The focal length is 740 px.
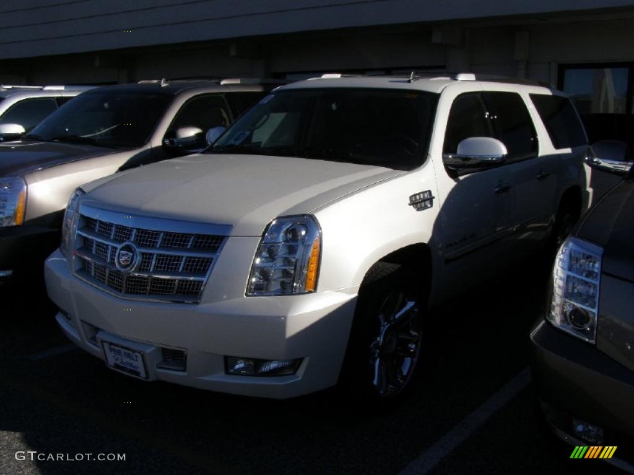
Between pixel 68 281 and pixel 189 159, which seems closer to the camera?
pixel 68 281

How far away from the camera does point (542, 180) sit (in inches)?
221

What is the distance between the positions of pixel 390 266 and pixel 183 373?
118 cm

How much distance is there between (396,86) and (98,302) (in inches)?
96.4

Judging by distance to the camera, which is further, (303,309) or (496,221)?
(496,221)

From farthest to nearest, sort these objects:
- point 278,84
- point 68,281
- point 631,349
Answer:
point 278,84 → point 68,281 → point 631,349

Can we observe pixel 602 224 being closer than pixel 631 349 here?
No

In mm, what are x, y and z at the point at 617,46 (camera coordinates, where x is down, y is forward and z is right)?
(-2409, 9250, 3780)

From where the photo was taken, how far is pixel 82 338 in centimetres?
385

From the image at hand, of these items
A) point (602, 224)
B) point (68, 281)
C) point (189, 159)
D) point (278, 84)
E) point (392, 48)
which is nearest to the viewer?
point (602, 224)

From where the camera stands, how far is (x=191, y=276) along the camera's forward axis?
3418 millimetres

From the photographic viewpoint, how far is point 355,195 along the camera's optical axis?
3686 millimetres

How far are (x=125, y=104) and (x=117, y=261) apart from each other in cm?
344

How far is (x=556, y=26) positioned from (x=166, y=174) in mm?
7243

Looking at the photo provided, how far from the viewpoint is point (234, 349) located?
330 centimetres

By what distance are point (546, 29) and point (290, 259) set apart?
25.6ft

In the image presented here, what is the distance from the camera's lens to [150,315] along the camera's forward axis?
343cm

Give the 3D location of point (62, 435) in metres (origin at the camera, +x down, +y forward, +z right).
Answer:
(0.99, 3.67, -1.27)

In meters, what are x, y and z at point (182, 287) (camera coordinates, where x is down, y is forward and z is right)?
(0.23, 3.44, -0.63)

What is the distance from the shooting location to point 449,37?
33.4 feet

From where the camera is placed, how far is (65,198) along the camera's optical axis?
5.35 meters

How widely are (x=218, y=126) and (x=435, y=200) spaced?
316 centimetres

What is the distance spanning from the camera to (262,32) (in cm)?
1163
